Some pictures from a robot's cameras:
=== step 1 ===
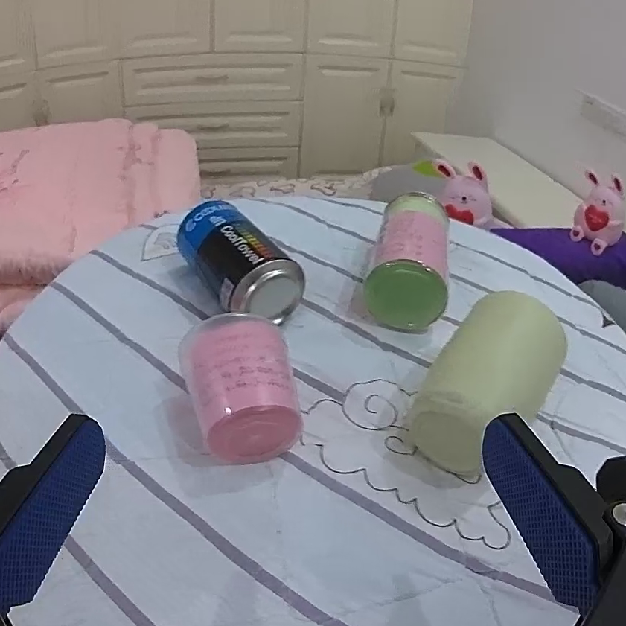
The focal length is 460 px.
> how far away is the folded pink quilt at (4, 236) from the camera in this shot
Approximately 29.5 inches.
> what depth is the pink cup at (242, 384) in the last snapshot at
Approximately 9.1 inches.
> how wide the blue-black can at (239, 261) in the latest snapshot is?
Approximately 2.3 inches.
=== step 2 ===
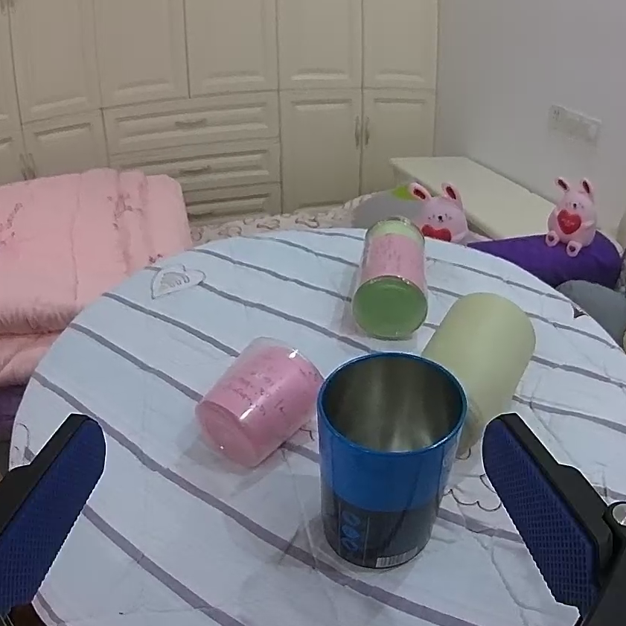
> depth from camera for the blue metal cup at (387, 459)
Approximately 6.6 inches.
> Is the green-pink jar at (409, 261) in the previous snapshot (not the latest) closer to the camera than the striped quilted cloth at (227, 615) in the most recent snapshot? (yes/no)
No.
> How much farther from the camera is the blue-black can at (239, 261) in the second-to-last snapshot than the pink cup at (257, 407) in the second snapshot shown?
2.2 inches.
